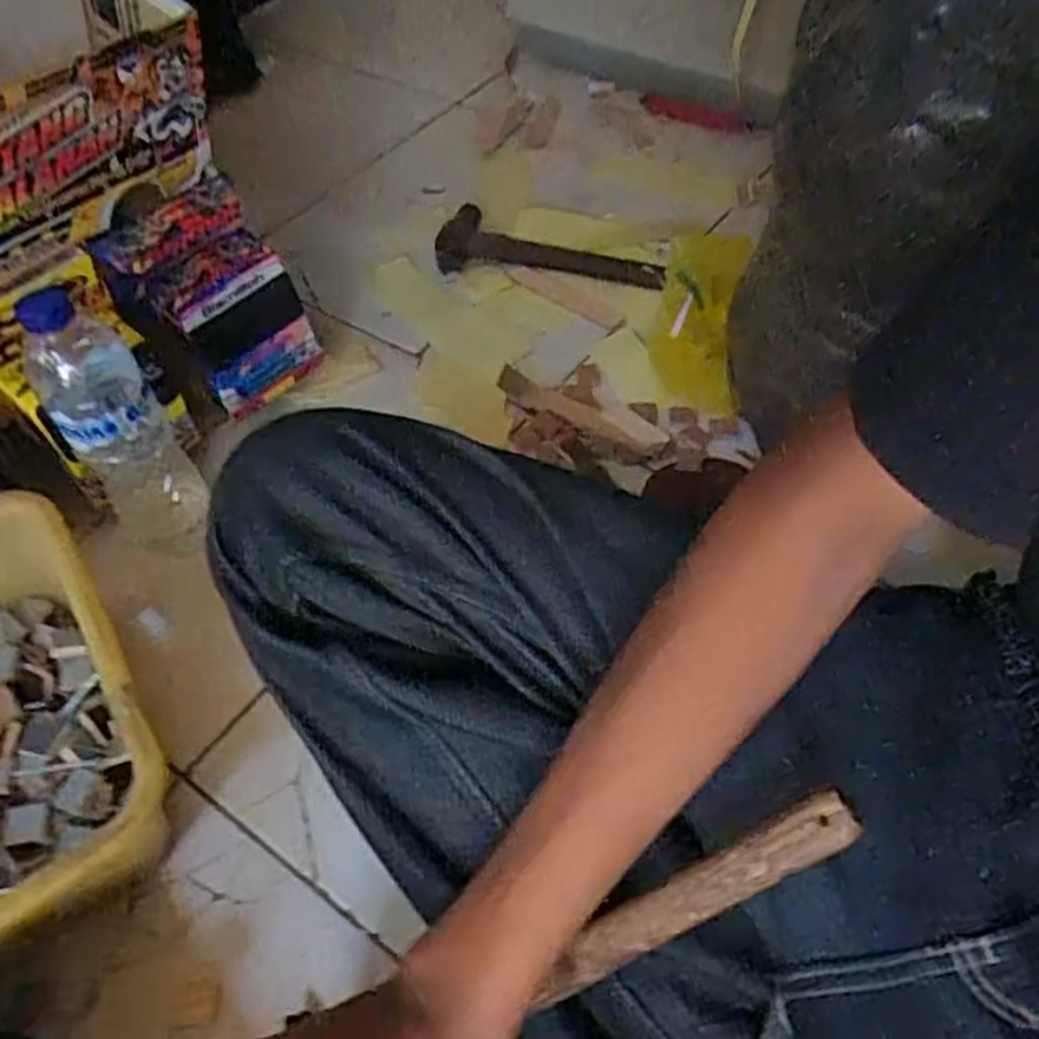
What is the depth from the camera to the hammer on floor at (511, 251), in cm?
88.0
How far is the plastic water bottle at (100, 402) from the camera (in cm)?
60.7
